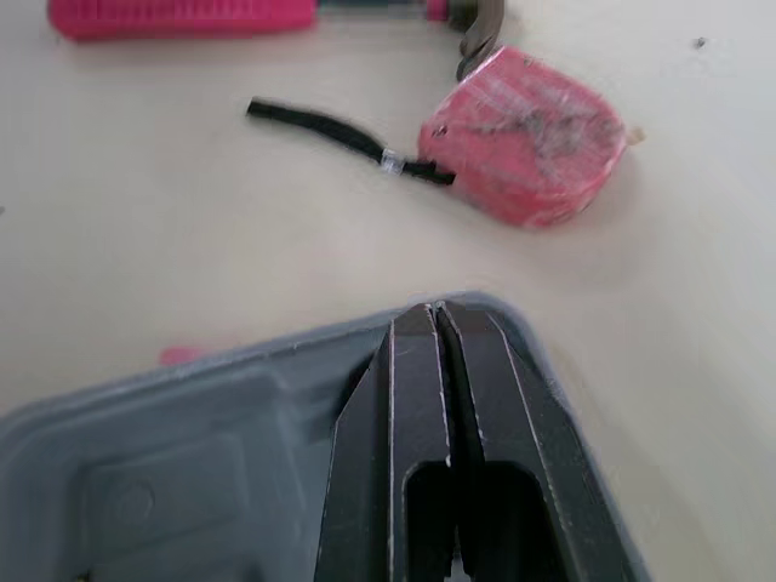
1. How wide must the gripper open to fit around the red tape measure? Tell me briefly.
The breadth of the red tape measure is about 0.055 m.
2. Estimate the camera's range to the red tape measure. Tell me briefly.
Seen from the camera, the red tape measure lies at a depth of 0.144 m.
